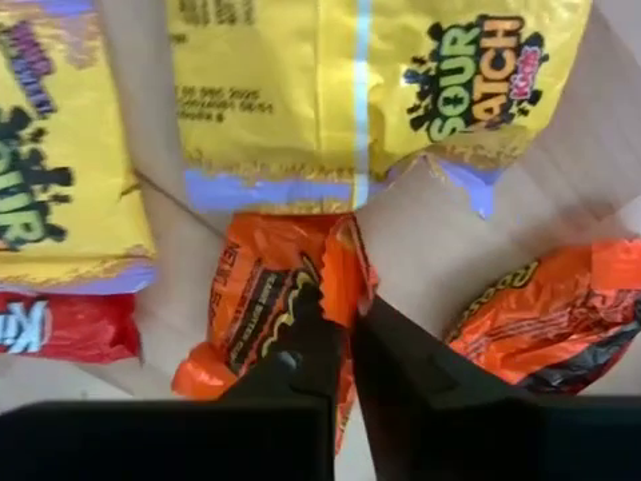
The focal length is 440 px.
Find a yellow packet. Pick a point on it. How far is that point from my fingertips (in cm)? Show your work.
Where the fingertips would meet: at (354, 312), depth ≈ 10.9 cm
Yellow packet: at (327, 86), depth ≈ 7.6 cm
Ahead = object depth - fingertip depth = 7.6 - 10.9 = -3.3 cm
Right of the fingertips ≈ -0.8 cm
Down from the fingertips ≈ -4.5 cm
Distance = √(ahead² + right² + down²) = √((-3.3)² + (-0.8)² + (-4.5)²) = 5.6 cm
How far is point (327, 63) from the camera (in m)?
0.075
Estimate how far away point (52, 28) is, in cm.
8.8
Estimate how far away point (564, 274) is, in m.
0.107
